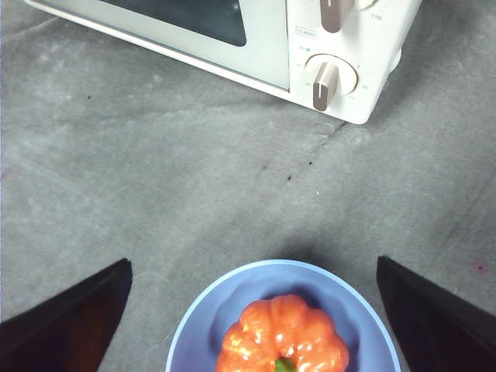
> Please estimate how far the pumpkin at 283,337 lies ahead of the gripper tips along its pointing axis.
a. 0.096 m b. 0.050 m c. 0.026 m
b
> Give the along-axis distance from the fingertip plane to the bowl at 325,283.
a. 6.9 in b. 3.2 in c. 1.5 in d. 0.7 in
b
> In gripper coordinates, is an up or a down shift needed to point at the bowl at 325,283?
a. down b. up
a
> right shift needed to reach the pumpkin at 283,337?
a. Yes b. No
a
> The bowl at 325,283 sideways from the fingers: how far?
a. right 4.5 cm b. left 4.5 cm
a
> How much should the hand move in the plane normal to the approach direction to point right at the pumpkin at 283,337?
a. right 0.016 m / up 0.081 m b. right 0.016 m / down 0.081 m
b
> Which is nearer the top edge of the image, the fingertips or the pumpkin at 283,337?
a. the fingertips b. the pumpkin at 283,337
a
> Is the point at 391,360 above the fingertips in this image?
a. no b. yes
a
